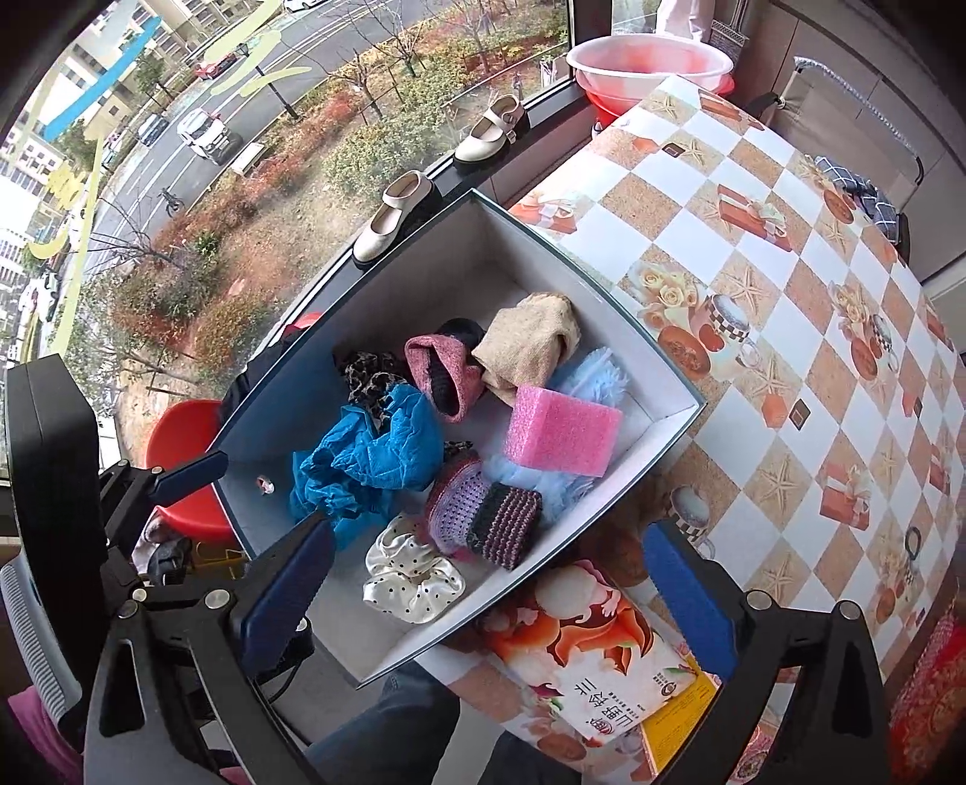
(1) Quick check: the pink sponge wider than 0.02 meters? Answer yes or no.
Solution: yes
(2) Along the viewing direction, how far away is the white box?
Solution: From where the picture was taken, the white box is about 0.295 meters away.
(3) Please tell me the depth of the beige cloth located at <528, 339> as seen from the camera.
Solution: From the viewpoint of this photo, the beige cloth located at <528, 339> is 0.227 meters away.
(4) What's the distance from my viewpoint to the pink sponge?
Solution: From the lens, the pink sponge is about 0.211 meters away.
